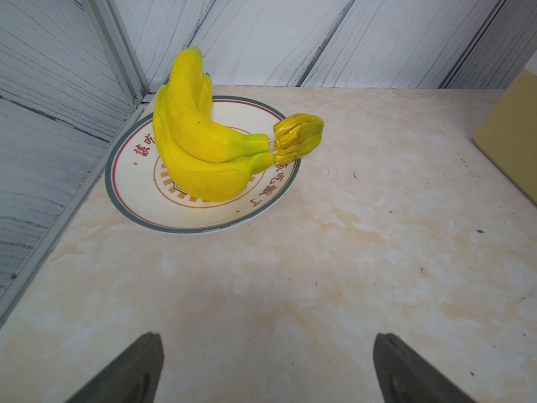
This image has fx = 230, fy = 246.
1. In the approach direction, what's the distance between the fingertips and the patterned bowl @ 146,194 (centimeters)?
around 13.9 centimetres
2. Figure out whether the patterned bowl @ 146,194 lies left or right of the hand.
left
